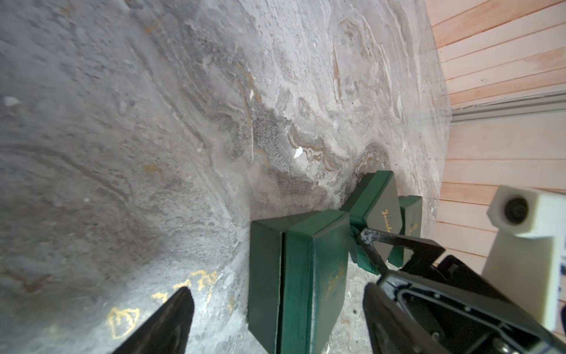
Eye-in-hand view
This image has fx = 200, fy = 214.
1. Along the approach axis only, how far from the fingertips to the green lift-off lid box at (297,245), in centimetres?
2.9 centimetres.
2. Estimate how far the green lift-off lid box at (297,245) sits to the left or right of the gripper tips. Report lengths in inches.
Right 0.5 inches.
